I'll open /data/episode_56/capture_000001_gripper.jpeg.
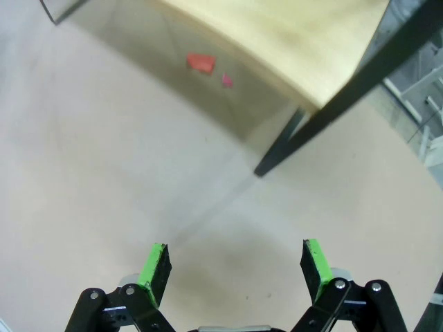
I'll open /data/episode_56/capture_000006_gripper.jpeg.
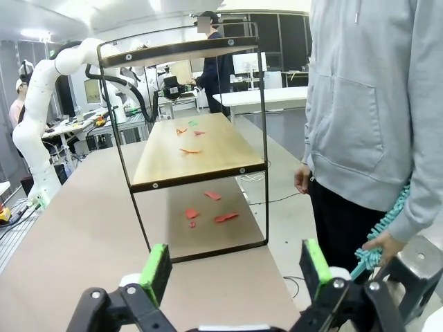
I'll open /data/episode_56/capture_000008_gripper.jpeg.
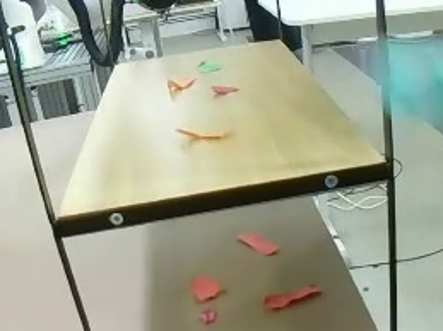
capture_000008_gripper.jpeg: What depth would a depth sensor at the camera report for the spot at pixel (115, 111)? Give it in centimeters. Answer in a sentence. It's roughly 54.7 centimetres from the lens.
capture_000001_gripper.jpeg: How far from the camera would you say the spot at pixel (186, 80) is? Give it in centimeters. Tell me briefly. About 29.3 centimetres.
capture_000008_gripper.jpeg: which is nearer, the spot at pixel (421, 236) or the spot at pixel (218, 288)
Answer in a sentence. It's the spot at pixel (218, 288).
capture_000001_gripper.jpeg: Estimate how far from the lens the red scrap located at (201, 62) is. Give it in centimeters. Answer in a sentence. That's 29.7 centimetres.
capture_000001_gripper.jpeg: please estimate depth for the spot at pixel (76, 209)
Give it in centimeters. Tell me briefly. Looks like 26.9 centimetres.
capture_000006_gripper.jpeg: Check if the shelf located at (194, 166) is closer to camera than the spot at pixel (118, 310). No
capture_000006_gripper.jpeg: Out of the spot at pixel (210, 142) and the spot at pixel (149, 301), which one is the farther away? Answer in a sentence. The spot at pixel (210, 142), it's more distant.
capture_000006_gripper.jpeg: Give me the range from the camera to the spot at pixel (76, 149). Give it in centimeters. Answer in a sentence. It's 257.0 centimetres away.
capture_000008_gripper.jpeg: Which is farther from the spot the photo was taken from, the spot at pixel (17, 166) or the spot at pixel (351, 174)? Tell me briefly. Farther: the spot at pixel (17, 166)
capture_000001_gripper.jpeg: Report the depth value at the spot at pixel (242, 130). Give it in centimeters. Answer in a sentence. Its depth is about 28.1 centimetres.
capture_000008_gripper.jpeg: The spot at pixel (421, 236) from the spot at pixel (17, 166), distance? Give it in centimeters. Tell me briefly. roughly 140.4 centimetres
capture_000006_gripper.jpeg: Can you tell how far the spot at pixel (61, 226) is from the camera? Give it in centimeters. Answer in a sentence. That's 59.7 centimetres.
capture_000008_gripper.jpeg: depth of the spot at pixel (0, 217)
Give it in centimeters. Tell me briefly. Depth: 81.0 centimetres.
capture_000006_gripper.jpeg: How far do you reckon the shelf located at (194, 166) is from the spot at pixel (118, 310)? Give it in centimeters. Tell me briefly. Estimated: 29.5 centimetres.
